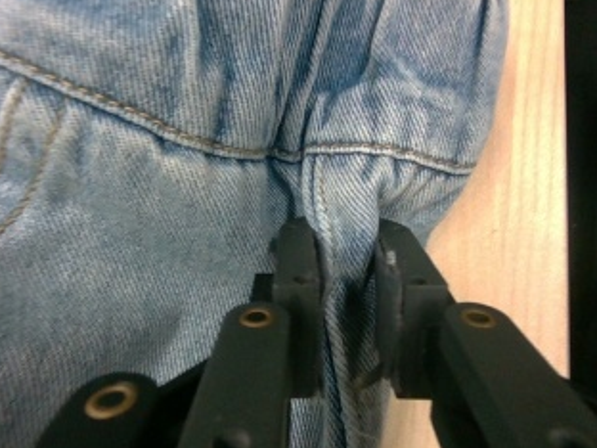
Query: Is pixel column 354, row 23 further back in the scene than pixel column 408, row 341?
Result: yes
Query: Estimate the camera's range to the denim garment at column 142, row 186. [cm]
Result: 10.5 cm
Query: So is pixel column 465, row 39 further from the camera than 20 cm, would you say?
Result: no
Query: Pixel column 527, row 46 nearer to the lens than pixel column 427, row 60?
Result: no
